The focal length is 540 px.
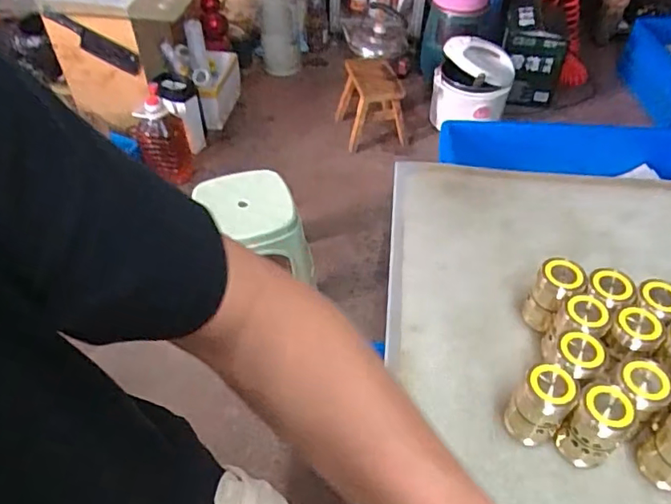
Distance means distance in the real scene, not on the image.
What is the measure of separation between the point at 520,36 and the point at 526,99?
27.4cm

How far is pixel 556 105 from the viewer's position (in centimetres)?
225.0

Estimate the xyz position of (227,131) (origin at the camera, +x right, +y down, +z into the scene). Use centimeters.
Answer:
(-40.8, -45.5, 205.4)

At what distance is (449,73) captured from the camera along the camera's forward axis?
6.421 ft

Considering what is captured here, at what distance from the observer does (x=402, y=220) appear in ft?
1.961

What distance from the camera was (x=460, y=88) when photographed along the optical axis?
6.352 ft

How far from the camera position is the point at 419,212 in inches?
23.69

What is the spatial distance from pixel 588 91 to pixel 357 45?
3.201ft

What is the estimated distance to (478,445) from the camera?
0.415m

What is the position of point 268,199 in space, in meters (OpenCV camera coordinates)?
(-0.163, -0.129, 1.332)

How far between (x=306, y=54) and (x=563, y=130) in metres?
1.595

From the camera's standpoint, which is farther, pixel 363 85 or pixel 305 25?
pixel 305 25

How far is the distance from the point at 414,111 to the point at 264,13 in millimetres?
739

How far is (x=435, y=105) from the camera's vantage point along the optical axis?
1.970 meters

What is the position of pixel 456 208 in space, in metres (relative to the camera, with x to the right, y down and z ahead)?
(0.136, -0.049, 0.600)

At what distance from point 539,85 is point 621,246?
1.841 meters

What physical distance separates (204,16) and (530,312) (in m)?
1.890

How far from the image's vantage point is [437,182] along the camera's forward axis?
0.626 metres

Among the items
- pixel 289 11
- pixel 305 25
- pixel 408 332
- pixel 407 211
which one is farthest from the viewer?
pixel 305 25

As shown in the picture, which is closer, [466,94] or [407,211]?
[407,211]

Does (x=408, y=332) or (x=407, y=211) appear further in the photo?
(x=407, y=211)

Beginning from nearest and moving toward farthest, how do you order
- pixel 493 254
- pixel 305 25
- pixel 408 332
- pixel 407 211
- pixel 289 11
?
pixel 408 332 < pixel 493 254 < pixel 407 211 < pixel 289 11 < pixel 305 25

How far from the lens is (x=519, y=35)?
2.045 metres
